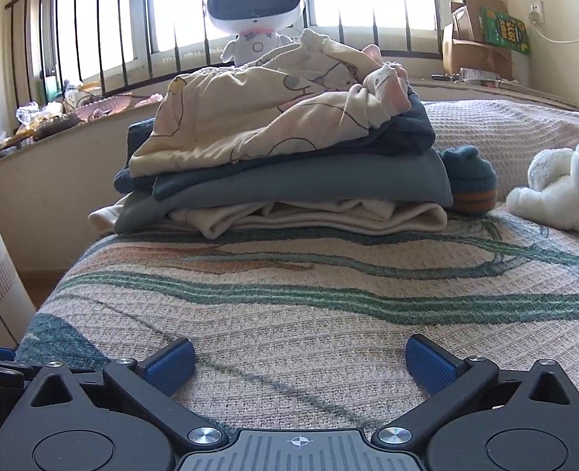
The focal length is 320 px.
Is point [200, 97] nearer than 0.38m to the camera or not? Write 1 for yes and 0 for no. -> 1
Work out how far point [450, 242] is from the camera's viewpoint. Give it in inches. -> About 8.3in.
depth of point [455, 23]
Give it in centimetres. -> About 83.7cm.
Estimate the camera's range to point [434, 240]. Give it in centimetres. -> About 21.6cm.
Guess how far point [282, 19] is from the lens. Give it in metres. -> About 0.582m.
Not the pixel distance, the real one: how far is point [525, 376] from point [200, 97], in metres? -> About 0.311m.
